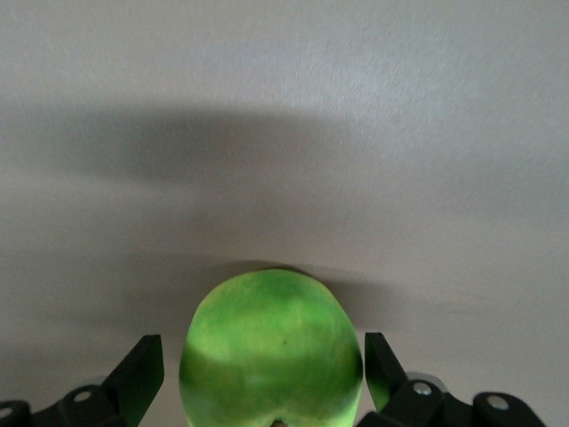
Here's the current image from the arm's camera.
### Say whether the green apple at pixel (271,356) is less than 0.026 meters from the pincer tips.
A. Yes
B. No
B.

